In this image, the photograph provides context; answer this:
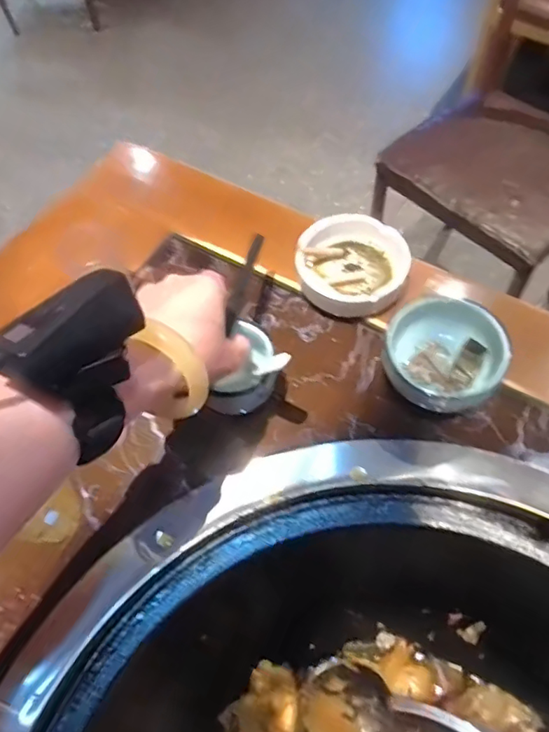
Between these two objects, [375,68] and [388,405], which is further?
[375,68]

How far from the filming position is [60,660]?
381mm

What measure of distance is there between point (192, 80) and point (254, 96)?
0.930 ft

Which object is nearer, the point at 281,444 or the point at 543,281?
the point at 281,444

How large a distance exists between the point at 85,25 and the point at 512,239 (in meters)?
2.21

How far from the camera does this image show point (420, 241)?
63.61 inches

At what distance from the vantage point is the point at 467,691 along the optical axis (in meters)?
0.47

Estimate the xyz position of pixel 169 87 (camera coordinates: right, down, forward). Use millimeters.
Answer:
(-470, -1252, 2464)

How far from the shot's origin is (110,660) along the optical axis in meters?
0.39

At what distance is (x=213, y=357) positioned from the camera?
34.5cm

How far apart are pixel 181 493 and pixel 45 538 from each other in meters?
0.11

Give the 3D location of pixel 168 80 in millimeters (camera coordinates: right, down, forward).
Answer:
(-474, -1278, 2452)

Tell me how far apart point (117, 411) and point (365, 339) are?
289mm

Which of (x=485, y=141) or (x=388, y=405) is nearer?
(x=388, y=405)

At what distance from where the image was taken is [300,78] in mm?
2547

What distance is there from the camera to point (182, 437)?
0.47 m

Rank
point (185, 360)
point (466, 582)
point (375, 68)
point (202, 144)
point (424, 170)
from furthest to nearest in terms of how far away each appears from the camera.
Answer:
point (375, 68) > point (202, 144) > point (424, 170) > point (466, 582) > point (185, 360)

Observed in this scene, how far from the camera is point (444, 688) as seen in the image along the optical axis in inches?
18.78

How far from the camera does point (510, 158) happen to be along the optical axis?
41.71 inches

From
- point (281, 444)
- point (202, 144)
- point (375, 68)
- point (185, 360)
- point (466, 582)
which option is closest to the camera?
point (185, 360)

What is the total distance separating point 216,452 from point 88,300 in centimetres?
23.7

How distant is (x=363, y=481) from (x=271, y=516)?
7.9 cm

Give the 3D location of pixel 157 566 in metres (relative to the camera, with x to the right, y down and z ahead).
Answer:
(-0.087, 0.149, 0.409)
